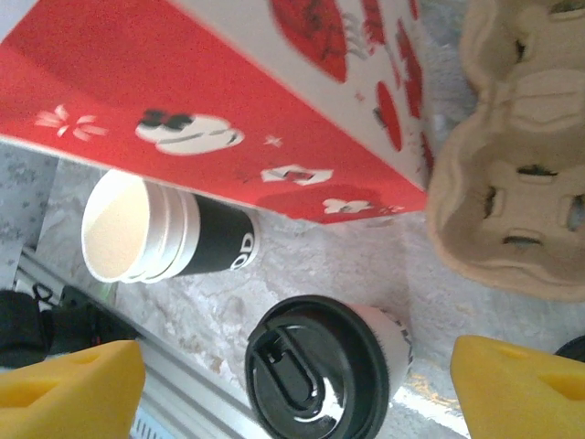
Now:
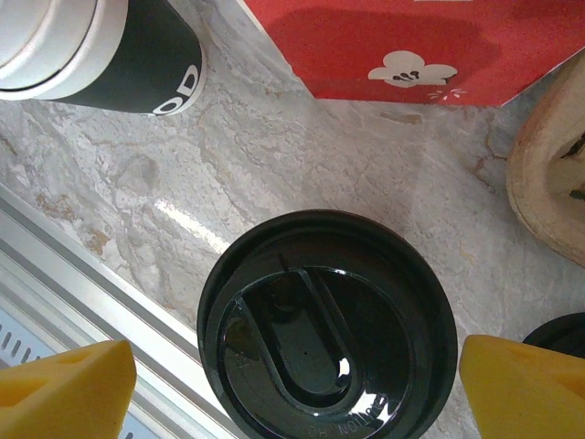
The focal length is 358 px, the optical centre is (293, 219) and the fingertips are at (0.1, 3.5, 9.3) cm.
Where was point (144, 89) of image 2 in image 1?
[219, 256]
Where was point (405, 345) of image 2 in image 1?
[335, 357]
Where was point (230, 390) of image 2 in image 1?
[262, 414]
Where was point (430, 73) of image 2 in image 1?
[355, 205]
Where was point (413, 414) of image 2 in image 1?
[352, 403]
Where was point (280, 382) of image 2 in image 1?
[283, 400]
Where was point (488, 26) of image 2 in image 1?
[357, 184]
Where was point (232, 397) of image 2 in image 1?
[264, 419]
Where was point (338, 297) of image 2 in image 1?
[300, 341]
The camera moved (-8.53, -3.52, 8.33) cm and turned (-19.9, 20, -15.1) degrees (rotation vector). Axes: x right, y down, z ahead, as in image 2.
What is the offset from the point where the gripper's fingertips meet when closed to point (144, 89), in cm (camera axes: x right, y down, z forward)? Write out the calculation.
In image 1: (219, 256)
Lens distortion: small
Corrected for the turn = (219, 256) rotated by (19.9, -20, 15.1) degrees = (76, 82)
Disparity in x = 76 - 144 = -68 px
Pixels from centre = 76 - 293 = -217 px
Depth = (focal length * move right - pixels from centre * move ahead) / disparity = (358 * (-8.53) - (-217) * 8.33) / (-68) = (-3053.74 - (-1807.61)) / (-68) = -1246.13 / (-68) = 18.3 cm
Right of the camera = (x - centre x) * depth / focal length = (144 - 293) * 18.3 / 358 = -7.6 cm
Down from the camera = (y - centre y) * depth / focal length = (89 - 219) * 18.3 / 358 = -6.6 cm
Offset = (right, down, depth) - fingertips = (-7.6, -6.6, 18.3) - (0.1, 3.5, 9.3) = (-7.7, -10.1, 9.0) cm
Would closing now pinch that exact spot? no
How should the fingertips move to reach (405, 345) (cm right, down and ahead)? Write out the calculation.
In image 1: (335, 357)
Lens distortion: small
Corrected for the turn = (335, 357) rotated by (19.9, -20, 15.1) degrees = (190, 218)
Disparity in x = 190 - 405 = -215 px
Pixels from centre = 190 - 293 = -103 px
Depth = (focal length * move right - pixels from centre * move ahead) / disparity = (358 * (-8.53) - (-103) * 8.33) / (-215) = (-3053.74 - (-857.99)) / (-215) = -2195.75 / (-215) = 10.2 cm
Right of the camera = (x - centre x) * depth / focal length = (405 - 293) * 10.2 / 358 = 3.2 cm
Down from the camera = (y - centre y) * depth / focal length = (345 - 219) * 10.2 / 358 = 3.6 cm
Offset = (right, down, depth) - fingertips = (3.2, 3.6, 10.2) - (0.1, 3.5, 9.3) = (3.1, 0.1, 0.9) cm
Would closing now pinch that exact spot? maybe
